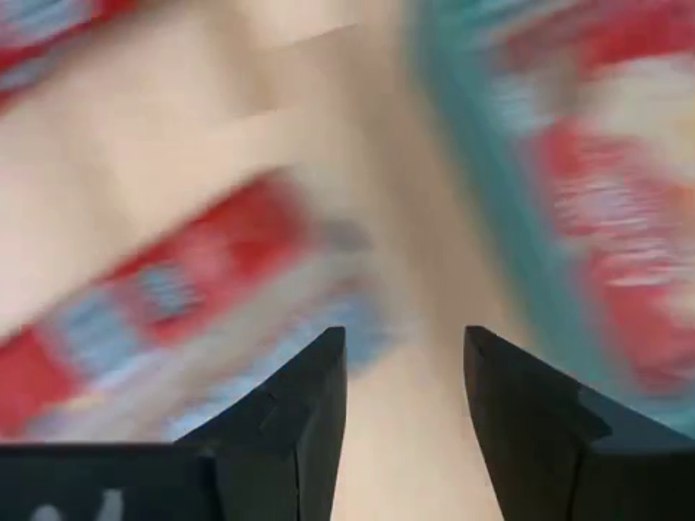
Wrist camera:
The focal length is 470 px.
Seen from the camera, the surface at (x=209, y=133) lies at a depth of 21.8 cm.
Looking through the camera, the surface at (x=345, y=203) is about 23.3 cm away.
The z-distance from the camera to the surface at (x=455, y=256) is 24.6 cm.
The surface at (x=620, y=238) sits 19.1 cm from the camera.
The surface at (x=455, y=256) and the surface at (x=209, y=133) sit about 13.6 cm from each other.
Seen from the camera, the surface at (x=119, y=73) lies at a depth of 21.0 cm.
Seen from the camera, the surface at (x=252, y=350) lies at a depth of 22.3 cm.
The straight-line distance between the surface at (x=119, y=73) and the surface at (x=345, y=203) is 11.6 cm.
